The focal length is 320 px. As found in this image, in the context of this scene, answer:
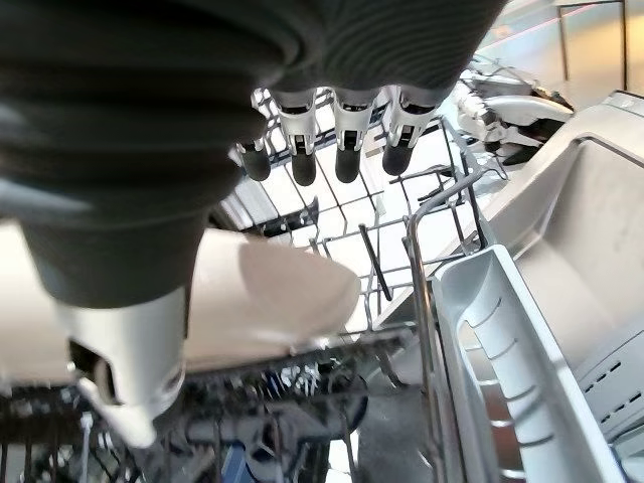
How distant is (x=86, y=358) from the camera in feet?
0.246

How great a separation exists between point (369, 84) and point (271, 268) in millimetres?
77

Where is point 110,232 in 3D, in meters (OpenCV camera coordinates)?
(-0.033, -0.004, 0.054)

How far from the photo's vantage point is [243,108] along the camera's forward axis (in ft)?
0.198

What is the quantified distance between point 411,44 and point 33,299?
15.5 cm

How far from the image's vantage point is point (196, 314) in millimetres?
129

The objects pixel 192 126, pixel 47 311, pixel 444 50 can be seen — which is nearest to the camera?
pixel 192 126

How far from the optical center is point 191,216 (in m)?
0.061

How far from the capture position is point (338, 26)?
6.2cm

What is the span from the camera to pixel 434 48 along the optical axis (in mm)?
72

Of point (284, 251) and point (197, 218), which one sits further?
point (284, 251)

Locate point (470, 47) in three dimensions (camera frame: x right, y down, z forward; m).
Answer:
(0.039, -0.050, 0.075)

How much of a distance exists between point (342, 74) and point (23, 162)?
0.066 meters

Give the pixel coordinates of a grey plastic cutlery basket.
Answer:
(502, 352)

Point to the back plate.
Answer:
(273, 302)

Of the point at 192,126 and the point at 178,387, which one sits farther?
the point at 178,387

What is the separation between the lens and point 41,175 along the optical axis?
0.046m

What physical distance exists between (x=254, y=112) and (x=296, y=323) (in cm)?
9.0

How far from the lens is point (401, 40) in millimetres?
68
